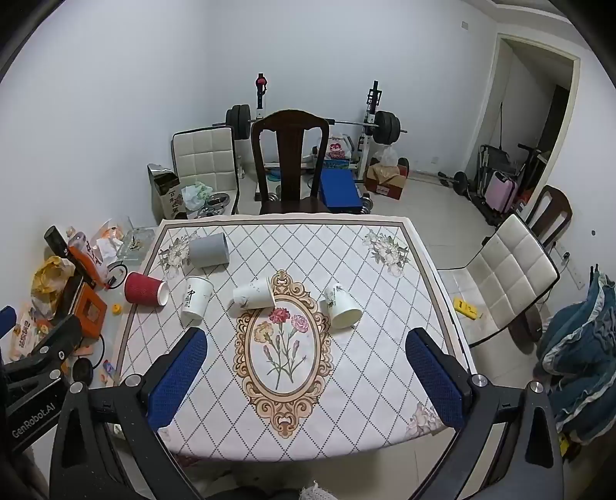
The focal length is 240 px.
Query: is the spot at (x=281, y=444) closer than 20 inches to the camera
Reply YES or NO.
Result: YES
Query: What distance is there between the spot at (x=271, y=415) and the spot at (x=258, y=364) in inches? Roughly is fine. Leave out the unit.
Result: 4
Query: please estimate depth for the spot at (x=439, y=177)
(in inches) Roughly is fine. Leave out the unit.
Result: 100
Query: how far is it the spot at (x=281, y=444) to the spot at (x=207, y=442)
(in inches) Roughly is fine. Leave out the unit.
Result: 6
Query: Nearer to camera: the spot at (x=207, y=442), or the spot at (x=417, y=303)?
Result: spot at (x=207, y=442)
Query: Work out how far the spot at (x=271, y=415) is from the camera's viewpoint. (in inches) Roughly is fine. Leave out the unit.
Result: 15
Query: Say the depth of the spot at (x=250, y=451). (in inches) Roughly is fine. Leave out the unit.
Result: 13
